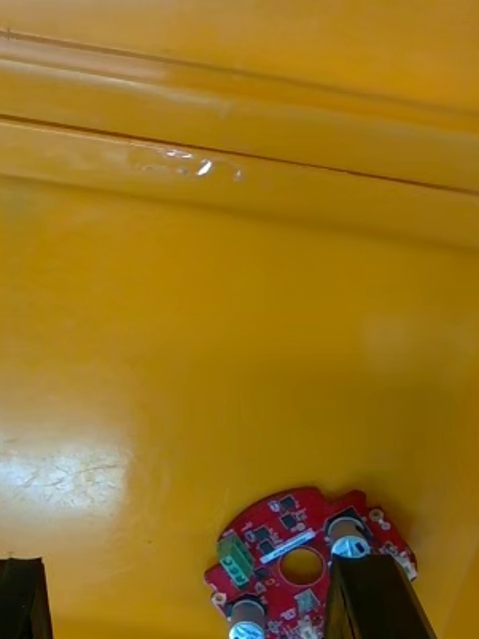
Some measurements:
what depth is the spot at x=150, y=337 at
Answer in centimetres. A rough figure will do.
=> Depth: 25 centimetres.
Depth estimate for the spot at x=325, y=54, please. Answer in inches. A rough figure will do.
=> It's 9 inches away.
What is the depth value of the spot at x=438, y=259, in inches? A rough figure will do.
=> Approximately 10 inches.
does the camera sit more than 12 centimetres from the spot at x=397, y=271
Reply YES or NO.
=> YES.
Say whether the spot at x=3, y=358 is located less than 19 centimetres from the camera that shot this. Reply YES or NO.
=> NO.
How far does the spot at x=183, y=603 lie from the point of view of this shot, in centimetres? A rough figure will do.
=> 31 centimetres from the camera.
